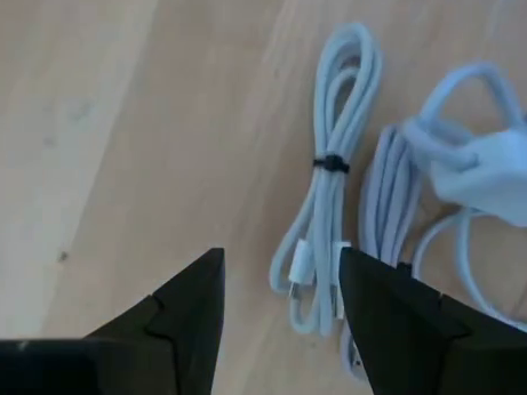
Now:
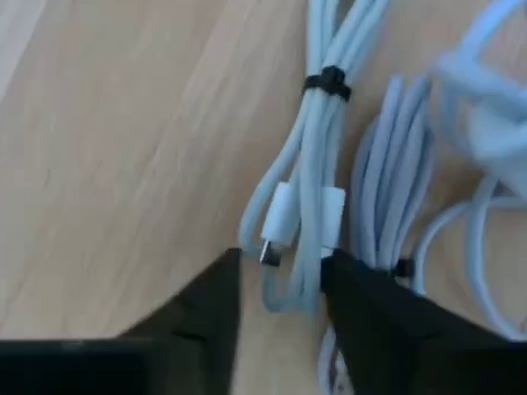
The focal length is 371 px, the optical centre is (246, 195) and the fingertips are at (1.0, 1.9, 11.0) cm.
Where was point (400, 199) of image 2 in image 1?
[393, 221]
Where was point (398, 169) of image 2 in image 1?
[390, 201]
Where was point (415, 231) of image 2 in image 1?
[412, 238]
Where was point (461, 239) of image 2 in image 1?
[450, 243]
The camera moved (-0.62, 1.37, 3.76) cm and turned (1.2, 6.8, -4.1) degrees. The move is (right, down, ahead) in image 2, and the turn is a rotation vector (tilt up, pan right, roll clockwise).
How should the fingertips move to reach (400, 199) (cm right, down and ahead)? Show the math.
Same point in image 1: (393, 221)
Lens distortion: small
Without the rotation = (393, 221) rotated by (-1.2, -6.8, 4.1) degrees = (342, 236)
Disparity in x = 342 - 400 = -58 px
Pixels from centre = 342 - 246 = 96 px
Depth = (focal length * move right - pixels from centre * move ahead) / disparity = (371 * (-0.62) - 96 * 3.76) / (-58) = (-230.02 - 360.96) / (-58) = -590.98 / (-58) = 10.2 cm
Right of the camera = (x - centre x) * depth / focal length = (400 - 246) * 10.2 / 371 = 4.2 cm
Down from the camera = (y - centre y) * depth / focal length = (199 - 195) * 10.2 / 371 = 0.1 cm
Offset = (right, down, depth) - fingertips = (4.2, 0.1, 10.2) - (1.0, 1.9, 11.0) = (3.2, -1.8, -0.8) cm
Is that point where the fingertips would close? no
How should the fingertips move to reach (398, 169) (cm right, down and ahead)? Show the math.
Same point in image 1: (390, 201)
Lens distortion: small
Without the rotation = (390, 201) rotated by (-1.2, -6.8, 4.1) degrees = (340, 217)
Disparity in x = 340 - 398 = -58 px
Pixels from centre = 340 - 246 = 94 px
Depth = (focal length * move right - pixels from centre * move ahead) / disparity = (371 * (-0.62) - 94 * 3.76) / (-58) = (-230.02 - 353.44) / (-58) = -583.46 / (-58) = 10.1 cm
Right of the camera = (x - centre x) * depth / focal length = (398 - 246) * 10.1 / 371 = 4.1 cm
Down from the camera = (y - centre y) * depth / focal length = (169 - 195) * 10.1 / 371 = -0.7 cm
Offset = (right, down, depth) - fingertips = (4.1, -0.7, 10.1) - (1.0, 1.9, 11.0) = (3.1, -2.6, -0.9) cm
Is that point where the fingertips would close? no
